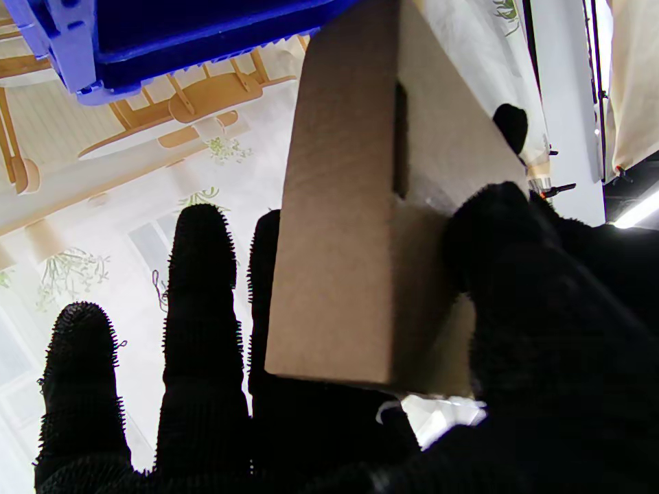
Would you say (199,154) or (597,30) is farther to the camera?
(597,30)

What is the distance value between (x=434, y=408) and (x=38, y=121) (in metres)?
0.900

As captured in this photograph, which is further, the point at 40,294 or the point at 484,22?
the point at 484,22

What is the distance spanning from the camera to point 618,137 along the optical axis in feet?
6.217

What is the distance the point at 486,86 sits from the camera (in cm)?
106.1

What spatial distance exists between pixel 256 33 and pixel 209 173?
37.8 cm

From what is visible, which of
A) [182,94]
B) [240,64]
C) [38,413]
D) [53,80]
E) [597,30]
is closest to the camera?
[38,413]

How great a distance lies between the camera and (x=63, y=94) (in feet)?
1.603

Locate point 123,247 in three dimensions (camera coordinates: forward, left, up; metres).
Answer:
(0.496, 0.288, 0.000)

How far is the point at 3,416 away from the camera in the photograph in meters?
0.396

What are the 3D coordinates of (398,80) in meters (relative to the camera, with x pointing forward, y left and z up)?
(0.089, -0.016, 0.038)

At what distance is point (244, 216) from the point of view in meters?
0.609

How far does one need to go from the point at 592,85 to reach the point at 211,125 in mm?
1834

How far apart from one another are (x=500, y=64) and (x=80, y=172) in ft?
3.576

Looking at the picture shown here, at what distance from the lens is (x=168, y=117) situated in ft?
1.864

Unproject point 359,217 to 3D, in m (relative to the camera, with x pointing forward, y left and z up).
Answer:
(0.087, -0.006, 0.007)

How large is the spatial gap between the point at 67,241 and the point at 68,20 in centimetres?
45.5

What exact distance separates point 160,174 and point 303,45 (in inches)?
16.00

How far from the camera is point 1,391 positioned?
398 mm

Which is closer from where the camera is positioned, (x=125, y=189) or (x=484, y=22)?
(x=125, y=189)

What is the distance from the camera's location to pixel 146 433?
0.476m

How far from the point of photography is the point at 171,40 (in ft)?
0.678

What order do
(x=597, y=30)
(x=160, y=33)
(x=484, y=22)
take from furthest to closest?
(x=597, y=30) > (x=484, y=22) > (x=160, y=33)
